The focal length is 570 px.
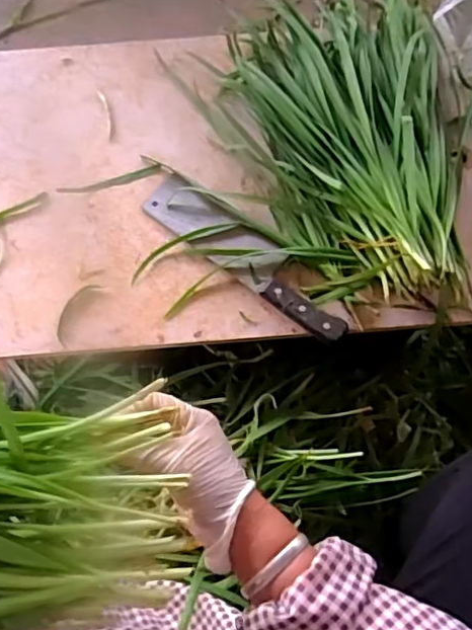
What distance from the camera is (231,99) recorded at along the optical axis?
71.4 cm

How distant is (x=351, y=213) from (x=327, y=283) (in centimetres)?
8.1

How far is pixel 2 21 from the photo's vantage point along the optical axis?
120.4cm

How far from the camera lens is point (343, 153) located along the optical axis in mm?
654

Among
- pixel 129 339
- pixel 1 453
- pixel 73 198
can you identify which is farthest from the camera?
pixel 73 198

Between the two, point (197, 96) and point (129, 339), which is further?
point (197, 96)

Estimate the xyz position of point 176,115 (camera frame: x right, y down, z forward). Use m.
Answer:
(-0.073, -0.245, 0.716)

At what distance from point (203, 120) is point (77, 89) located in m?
0.17

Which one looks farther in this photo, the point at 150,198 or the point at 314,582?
the point at 150,198

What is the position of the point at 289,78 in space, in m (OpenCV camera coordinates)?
(0.065, -0.288, 0.710)

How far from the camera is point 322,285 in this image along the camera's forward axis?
633mm

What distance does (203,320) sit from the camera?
622mm

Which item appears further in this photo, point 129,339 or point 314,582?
point 129,339

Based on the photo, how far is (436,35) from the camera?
75.4 cm

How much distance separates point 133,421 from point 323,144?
0.42 metres

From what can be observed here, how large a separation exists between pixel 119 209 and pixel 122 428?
13.22 inches

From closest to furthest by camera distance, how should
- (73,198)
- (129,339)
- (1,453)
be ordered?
(1,453), (129,339), (73,198)

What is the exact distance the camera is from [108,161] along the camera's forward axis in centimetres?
69.3

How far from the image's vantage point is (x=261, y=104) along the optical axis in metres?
0.70

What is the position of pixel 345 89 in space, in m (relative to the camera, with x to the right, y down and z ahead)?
(0.129, -0.264, 0.683)

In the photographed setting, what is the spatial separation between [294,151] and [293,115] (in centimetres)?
4.7

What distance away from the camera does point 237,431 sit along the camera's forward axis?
62.6 cm

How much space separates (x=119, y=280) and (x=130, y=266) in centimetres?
2.0
